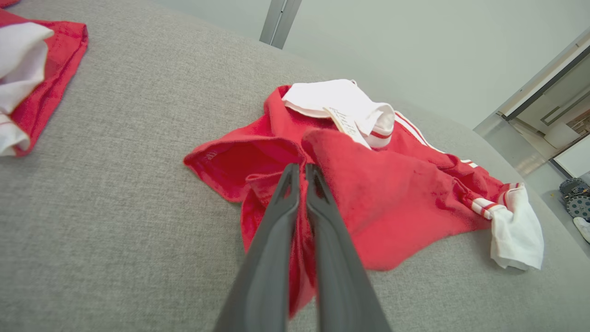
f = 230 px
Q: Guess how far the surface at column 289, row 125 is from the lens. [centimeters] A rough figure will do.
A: Roughly 21 centimeters
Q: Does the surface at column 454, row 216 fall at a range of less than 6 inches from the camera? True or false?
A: False
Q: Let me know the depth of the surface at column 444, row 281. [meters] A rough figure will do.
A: Roughly 0.19 meters
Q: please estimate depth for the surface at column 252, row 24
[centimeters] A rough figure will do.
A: Roughly 63 centimeters
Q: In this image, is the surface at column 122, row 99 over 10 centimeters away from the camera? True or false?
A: True
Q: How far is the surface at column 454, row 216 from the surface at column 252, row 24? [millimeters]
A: Roughly 658 millimeters
